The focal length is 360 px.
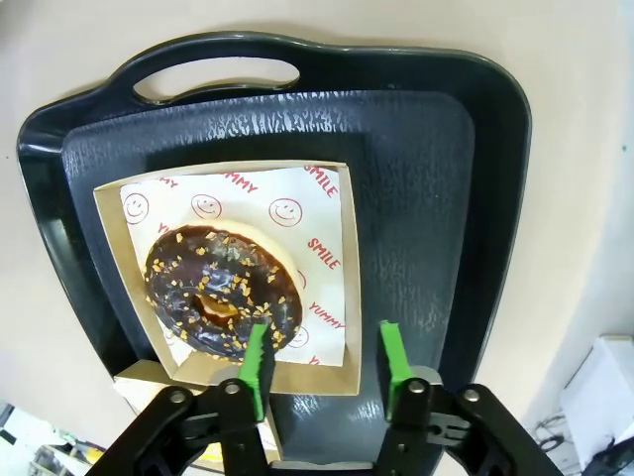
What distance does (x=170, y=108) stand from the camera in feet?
0.563

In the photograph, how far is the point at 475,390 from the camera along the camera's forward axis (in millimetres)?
96

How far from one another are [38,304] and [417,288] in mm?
351

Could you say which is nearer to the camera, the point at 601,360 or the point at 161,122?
the point at 161,122

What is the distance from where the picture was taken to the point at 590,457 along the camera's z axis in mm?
1090

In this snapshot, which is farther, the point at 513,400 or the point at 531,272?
the point at 513,400

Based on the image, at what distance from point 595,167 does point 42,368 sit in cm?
59.1

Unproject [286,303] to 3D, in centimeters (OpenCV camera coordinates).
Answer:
(-1.6, 3.0, 18.3)

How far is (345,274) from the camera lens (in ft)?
0.628

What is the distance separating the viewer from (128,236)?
7.58 inches

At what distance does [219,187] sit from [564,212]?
195 mm

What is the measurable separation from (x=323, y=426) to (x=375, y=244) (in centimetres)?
19.4

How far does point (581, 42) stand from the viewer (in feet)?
0.419

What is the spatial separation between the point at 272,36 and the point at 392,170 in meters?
0.087

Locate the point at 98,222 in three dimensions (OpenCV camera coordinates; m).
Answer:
(-0.149, -0.016, 0.213)

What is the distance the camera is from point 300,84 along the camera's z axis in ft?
0.509

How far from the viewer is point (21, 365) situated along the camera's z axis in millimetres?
368

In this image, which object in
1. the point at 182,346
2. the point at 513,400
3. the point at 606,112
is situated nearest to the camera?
the point at 606,112

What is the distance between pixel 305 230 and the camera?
182mm

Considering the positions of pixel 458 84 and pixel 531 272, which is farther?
pixel 531 272

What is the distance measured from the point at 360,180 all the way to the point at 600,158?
14.4 cm

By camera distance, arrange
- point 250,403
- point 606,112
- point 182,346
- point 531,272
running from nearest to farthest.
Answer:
point 250,403, point 606,112, point 531,272, point 182,346

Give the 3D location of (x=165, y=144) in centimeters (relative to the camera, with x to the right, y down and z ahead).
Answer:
(-8.4, -5.6, 18.2)
